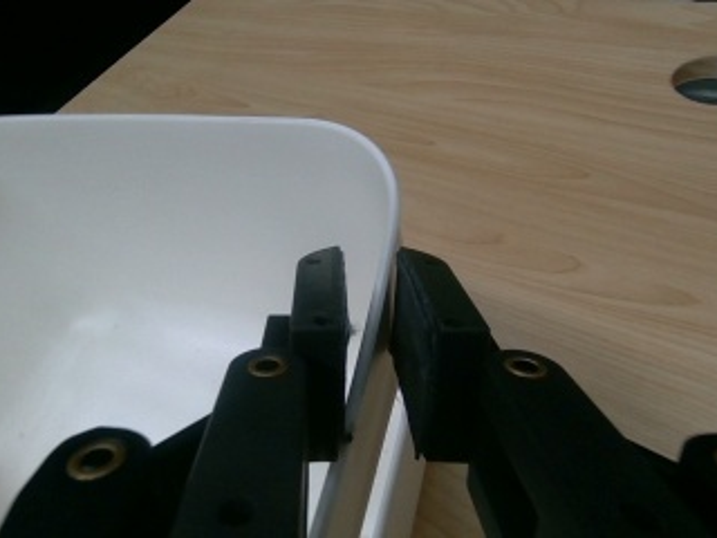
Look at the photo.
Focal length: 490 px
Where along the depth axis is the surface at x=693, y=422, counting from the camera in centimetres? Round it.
21 cm
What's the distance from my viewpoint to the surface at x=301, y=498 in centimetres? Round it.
5 cm
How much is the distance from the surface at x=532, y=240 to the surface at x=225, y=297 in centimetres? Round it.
17 cm
